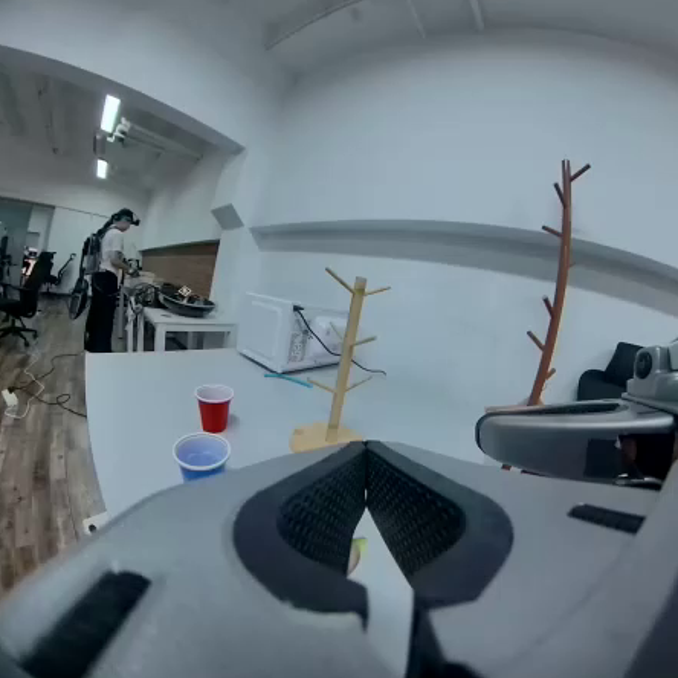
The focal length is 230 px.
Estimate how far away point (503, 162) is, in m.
0.79
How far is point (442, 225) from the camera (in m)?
0.97
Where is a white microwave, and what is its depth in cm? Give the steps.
Position in the image: (286, 335)
Edge pixels: (281, 372), (295, 303)
Apparent span = √((295 - 281)² + (372 - 303)²) = 70 px
True span ≈ 23.6 cm
Distance from the camera = focal length · true span / apparent span = 230 · 23.6 / 70 = 77.5 cm
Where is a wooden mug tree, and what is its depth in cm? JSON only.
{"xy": [316, 435], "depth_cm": 44.6}
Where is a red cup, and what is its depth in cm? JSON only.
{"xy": [211, 417], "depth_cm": 36.9}
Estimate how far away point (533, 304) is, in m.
0.86
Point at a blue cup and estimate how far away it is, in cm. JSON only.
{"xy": [200, 454], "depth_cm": 25.4}
